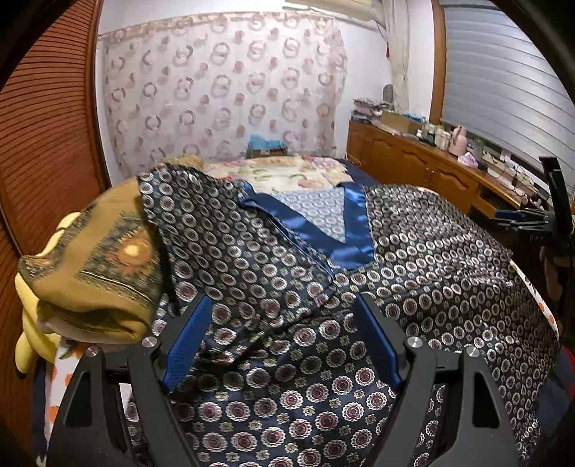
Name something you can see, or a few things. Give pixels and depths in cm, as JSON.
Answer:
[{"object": "wooden cabinet", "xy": [413, 161], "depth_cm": 139.6}, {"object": "brown pillow", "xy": [104, 273], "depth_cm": 14.4}]

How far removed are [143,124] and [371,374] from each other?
233.5 cm

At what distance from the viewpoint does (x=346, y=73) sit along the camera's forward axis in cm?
172.8

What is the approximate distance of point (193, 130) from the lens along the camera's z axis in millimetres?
1780

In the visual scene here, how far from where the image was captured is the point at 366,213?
1.091 ft

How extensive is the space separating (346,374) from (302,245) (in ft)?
0.50

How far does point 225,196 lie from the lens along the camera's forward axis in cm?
30.5

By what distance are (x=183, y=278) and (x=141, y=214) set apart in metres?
0.10

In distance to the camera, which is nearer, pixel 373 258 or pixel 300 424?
pixel 300 424

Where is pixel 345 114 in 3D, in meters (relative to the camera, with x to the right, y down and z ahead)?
(0.670, -1.348, 2.002)

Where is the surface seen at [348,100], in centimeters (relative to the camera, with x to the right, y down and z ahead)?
(69.9, -147.8, 191.5)

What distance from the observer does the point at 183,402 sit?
0.384 ft

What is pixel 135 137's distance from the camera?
163.0cm

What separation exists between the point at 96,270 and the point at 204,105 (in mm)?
2055

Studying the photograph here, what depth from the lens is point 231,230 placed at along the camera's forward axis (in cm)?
27.0

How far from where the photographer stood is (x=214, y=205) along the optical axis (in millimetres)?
282

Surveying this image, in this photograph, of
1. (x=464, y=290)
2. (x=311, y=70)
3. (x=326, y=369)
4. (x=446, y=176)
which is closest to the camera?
(x=326, y=369)

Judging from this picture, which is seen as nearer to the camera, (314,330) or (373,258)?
(314,330)
